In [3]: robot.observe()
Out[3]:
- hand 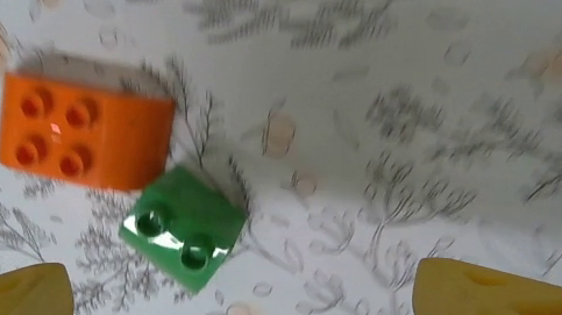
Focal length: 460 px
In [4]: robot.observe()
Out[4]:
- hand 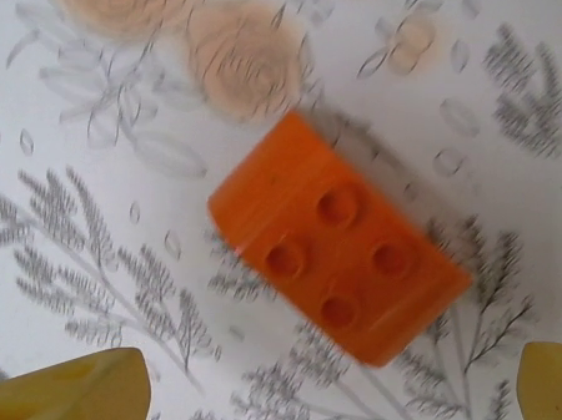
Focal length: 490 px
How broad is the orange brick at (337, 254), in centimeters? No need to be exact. 3
